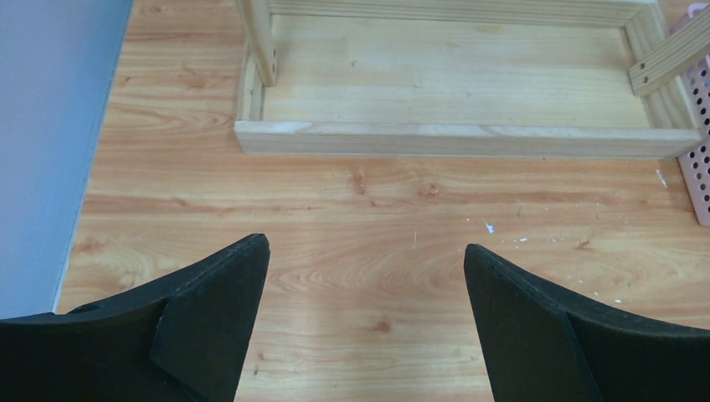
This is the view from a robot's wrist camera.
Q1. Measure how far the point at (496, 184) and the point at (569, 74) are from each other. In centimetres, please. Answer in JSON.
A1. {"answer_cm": 21.5}

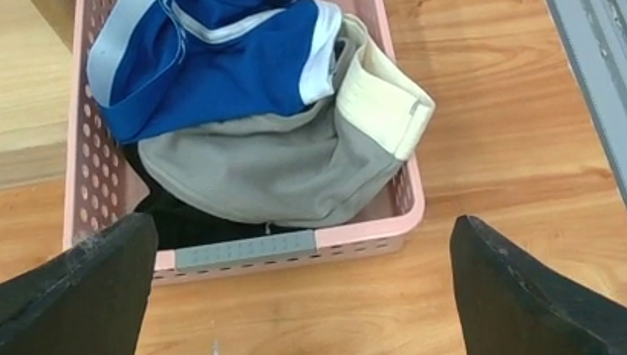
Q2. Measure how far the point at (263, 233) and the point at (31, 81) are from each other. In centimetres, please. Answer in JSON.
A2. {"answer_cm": 25.3}

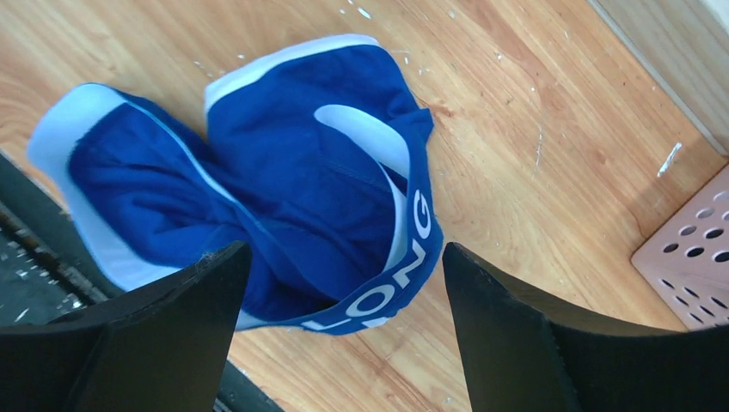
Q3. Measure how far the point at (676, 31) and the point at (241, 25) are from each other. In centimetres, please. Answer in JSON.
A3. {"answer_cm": 24.7}

